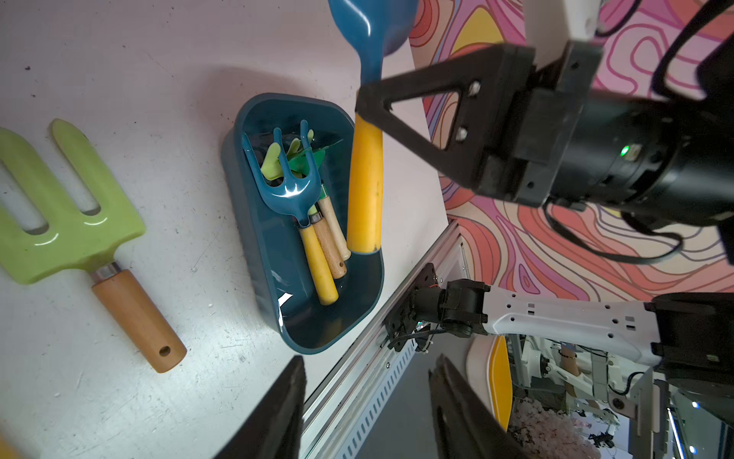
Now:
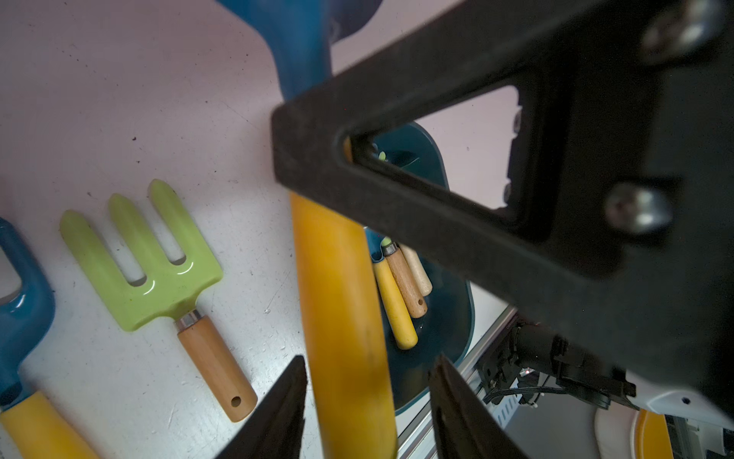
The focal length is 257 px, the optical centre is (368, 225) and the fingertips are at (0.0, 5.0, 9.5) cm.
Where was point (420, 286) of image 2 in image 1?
[341, 251]
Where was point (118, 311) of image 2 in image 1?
[9, 261]
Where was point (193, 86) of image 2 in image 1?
[107, 26]
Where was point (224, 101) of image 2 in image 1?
[145, 51]
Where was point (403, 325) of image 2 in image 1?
[326, 284]
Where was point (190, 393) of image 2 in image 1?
[104, 352]
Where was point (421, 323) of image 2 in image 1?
[341, 282]
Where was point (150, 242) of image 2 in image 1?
[53, 188]
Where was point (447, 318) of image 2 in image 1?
[361, 281]
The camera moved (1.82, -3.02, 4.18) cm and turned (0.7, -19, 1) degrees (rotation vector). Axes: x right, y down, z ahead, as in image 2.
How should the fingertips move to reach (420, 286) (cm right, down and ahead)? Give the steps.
Match in image 1: (341, 251)
Lens distortion: small, but non-square pixels can throw off triangulation
Estimated depth ≈ 29.7 cm
Right of the camera ≈ 6.1 cm
Down from the camera ≈ 6.6 cm
From the fingertips = (right, down, depth) − fingertips = (6.1, 6.6, 29.7) − (0.0, 5.0, 9.5) = (6.1, 1.6, 20.2) cm
Between the fingers? no
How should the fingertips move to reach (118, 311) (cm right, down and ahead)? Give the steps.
Match in image 1: (9, 261)
Lens distortion: small
Corrected for the turn = (9, 261) rotated by (-0.7, 19, -1) degrees = (185, 257)
Parallax in x = 185 − 118 = 67 px
Pixels from centre = 185 − 368 = -183 px
Depth = (focal length × move right − pixels from centre × move ahead) ÷ parallax = (257 × 1.82 − (-183) × 4.18) ÷ 67 = (467.74 − (-764.94)) ÷ 67 = 1232.68 ÷ 67 = 18.4 cm
Right of the camera ≈ -18.0 cm
Down from the camera ≈ 5.8 cm
From the fingertips = (right, down, depth) − fingertips = (-18.0, 5.8, 18.4) − (0.0, 5.0, 9.5) = (-18.0, 0.8, 8.9) cm
Between the fingers? no
